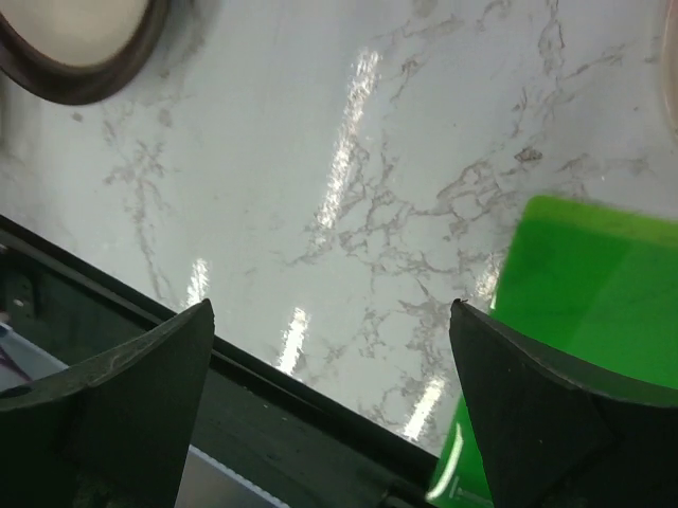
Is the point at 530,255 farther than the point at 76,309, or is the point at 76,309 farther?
the point at 76,309

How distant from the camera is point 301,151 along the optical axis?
0.879 ft

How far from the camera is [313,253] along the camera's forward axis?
29.3 cm

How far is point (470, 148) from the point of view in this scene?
0.746 ft

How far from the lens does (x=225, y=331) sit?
35.7cm

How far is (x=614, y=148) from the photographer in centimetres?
20.1

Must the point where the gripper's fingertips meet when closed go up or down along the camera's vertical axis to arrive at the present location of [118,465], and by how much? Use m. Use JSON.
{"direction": "down", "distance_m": 0.022}

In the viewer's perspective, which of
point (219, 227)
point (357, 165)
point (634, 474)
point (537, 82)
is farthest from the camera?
point (219, 227)

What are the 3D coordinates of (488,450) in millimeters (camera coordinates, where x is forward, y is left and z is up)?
(113, -42, -54)

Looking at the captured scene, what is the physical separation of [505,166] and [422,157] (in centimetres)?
4.6

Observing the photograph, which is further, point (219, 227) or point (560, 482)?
point (219, 227)

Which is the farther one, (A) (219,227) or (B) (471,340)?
(A) (219,227)

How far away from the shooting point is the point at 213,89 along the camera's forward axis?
0.907 ft

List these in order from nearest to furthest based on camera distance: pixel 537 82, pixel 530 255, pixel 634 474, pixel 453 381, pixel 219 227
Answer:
1. pixel 634 474
2. pixel 537 82
3. pixel 530 255
4. pixel 453 381
5. pixel 219 227

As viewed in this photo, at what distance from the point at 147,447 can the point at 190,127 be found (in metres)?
0.25

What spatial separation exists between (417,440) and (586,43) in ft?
0.91

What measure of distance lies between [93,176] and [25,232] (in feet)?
0.45

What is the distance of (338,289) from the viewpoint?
295 millimetres

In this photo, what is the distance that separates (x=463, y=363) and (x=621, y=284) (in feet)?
0.47

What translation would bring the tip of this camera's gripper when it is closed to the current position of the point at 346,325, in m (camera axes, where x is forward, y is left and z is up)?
(0.155, -0.009, -0.031)

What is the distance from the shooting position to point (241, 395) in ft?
1.23

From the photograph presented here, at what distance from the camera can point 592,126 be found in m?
0.20

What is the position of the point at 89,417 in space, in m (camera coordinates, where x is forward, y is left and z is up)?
(0.074, 0.045, -0.029)

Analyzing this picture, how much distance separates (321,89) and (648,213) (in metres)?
0.19

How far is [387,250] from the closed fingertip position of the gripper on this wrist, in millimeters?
128

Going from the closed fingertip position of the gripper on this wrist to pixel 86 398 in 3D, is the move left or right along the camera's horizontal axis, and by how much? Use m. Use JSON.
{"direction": "left", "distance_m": 0.043}

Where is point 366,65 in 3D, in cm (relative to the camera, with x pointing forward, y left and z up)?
(23.3, -1.6, 10.7)
